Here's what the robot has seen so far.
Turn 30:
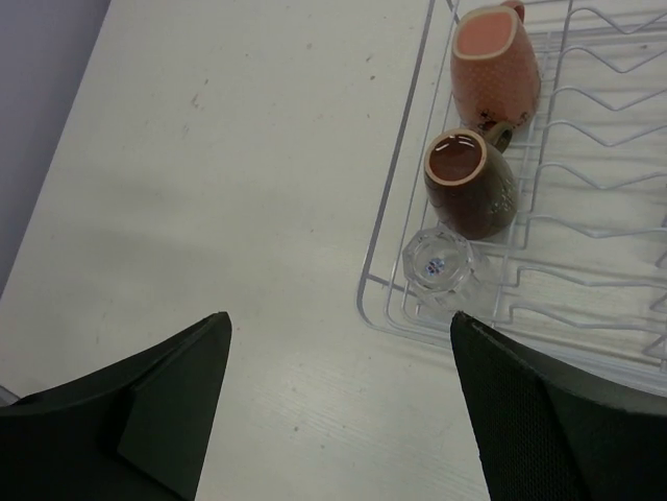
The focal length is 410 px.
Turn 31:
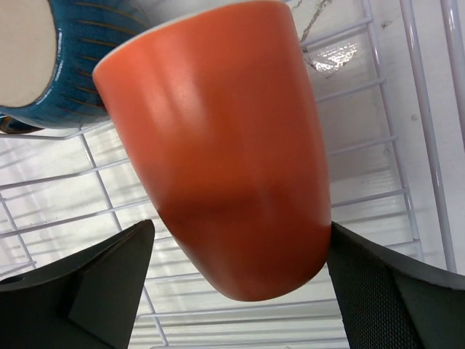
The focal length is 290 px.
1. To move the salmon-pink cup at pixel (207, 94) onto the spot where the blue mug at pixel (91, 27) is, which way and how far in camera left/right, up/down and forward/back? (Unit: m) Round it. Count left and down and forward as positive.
[0.05, -0.04, 0.03]
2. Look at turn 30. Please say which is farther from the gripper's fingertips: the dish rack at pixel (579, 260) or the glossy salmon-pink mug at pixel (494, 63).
dish rack
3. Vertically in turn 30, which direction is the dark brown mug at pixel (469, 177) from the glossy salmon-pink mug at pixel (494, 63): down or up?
down
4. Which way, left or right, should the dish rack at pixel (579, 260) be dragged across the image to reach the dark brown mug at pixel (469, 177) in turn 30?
left
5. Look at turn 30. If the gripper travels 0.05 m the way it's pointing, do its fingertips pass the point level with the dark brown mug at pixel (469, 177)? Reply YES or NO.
NO
